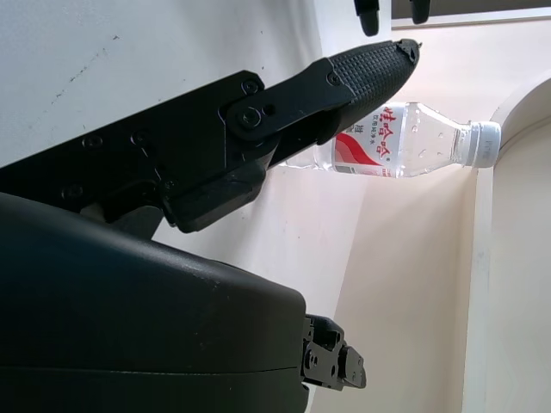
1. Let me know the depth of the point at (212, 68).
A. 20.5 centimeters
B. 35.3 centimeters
A
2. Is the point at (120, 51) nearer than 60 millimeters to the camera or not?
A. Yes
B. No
B
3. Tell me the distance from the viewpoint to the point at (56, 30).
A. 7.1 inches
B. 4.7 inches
B
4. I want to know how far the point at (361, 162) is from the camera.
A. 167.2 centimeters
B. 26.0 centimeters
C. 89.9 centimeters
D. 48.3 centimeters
B
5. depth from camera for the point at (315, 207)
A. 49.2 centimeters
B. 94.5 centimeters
A
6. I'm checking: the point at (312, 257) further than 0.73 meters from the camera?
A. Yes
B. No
B
